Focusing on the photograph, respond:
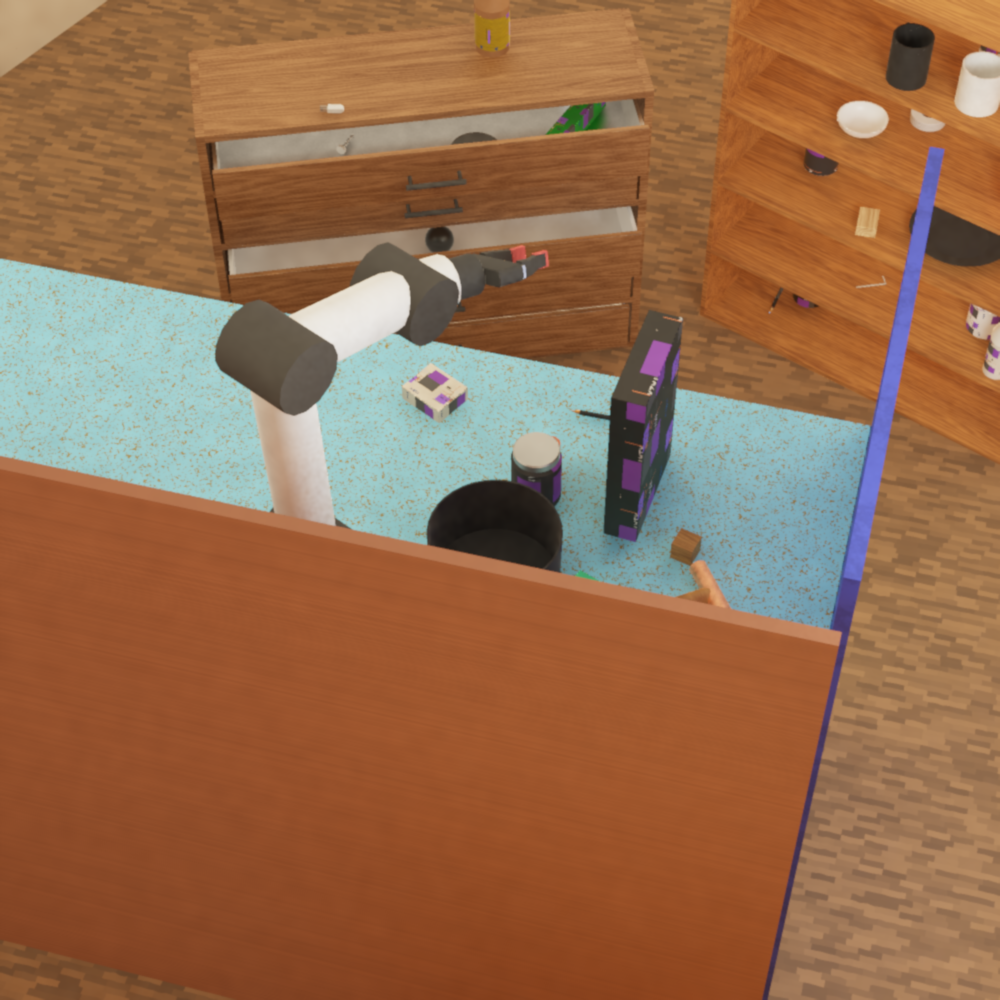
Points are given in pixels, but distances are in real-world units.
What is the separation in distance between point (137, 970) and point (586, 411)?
1.269 m

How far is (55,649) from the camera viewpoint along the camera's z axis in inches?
106.98

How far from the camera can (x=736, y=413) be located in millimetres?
3212

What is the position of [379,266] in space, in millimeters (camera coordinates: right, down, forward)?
(-168, -326, 2782)

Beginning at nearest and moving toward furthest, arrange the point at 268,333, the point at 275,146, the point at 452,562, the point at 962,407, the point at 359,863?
the point at 452,562 → the point at 268,333 → the point at 359,863 → the point at 275,146 → the point at 962,407

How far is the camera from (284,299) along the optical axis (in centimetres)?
407.0

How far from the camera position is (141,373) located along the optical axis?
327.6 centimetres

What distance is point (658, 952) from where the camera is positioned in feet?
9.593

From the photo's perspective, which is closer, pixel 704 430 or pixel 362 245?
pixel 704 430

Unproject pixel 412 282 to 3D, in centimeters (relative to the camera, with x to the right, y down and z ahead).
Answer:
(-12.1, -30.1, 275.8)

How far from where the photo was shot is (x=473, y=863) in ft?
9.404

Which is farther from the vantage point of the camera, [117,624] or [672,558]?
[672,558]

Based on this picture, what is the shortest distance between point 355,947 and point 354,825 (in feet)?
1.299

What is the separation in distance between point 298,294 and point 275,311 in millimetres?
1554

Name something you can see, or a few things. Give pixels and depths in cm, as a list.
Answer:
- box (434, 393): 320.3 cm

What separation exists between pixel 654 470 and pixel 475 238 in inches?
52.92

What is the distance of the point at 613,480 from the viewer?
9.688 ft

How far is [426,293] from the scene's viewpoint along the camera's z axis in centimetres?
274.8
